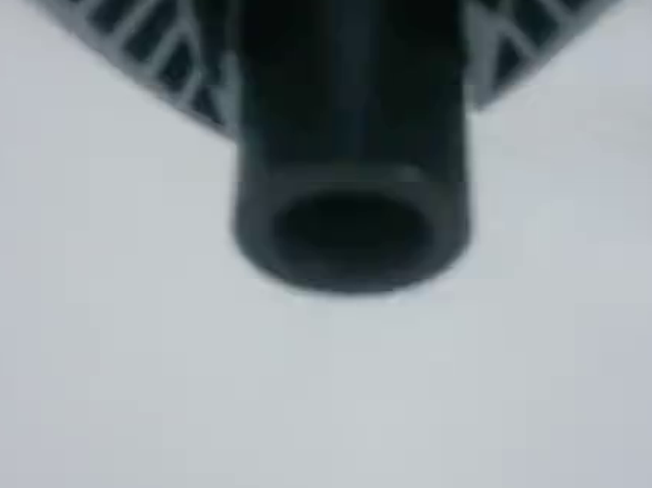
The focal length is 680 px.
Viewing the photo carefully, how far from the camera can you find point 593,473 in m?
0.25

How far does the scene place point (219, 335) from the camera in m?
0.23

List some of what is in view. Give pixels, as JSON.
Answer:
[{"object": "black sleeve", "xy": [351, 172]}]

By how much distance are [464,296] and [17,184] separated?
143 mm

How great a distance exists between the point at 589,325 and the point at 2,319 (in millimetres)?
193

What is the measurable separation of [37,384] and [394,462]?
0.422 ft

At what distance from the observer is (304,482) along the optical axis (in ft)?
0.83

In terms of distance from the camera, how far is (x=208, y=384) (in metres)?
0.24

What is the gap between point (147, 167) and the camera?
0.20m

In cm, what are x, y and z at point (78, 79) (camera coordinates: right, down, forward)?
(-7.1, -4.7, 19.5)

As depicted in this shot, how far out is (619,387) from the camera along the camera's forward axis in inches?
9.15

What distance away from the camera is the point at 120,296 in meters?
0.22

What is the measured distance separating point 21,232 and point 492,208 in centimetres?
14.6

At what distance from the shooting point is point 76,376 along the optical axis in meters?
0.24

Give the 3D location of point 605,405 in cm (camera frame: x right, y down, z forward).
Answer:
(9.5, 5.5, 23.6)
